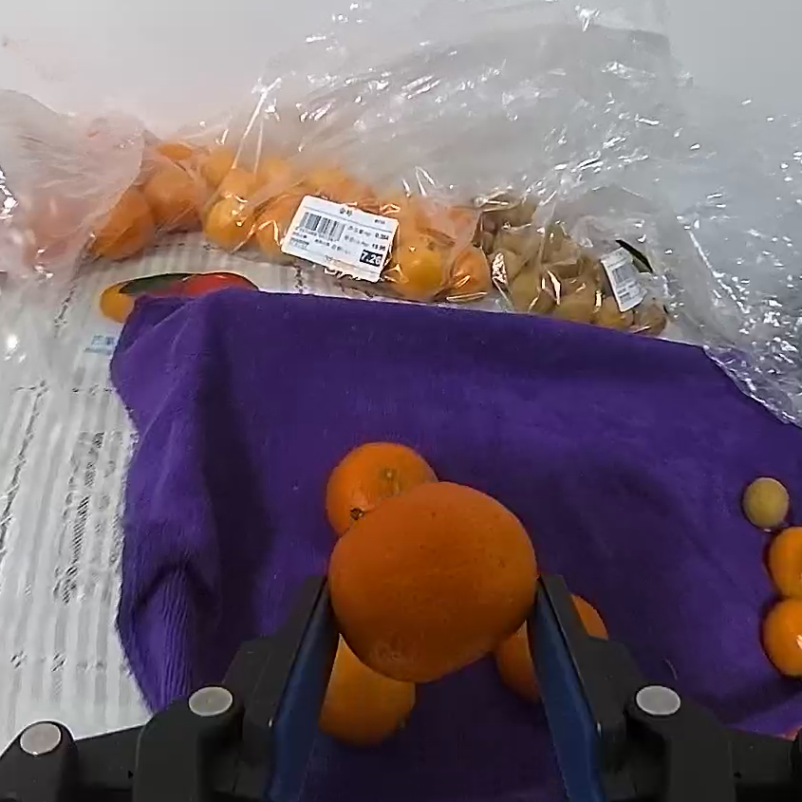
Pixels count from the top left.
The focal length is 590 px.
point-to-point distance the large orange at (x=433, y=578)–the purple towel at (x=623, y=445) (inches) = 8.3
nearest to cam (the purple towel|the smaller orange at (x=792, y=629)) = smaller orange
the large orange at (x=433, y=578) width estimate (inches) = 1.6
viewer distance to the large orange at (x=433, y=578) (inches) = 4.0
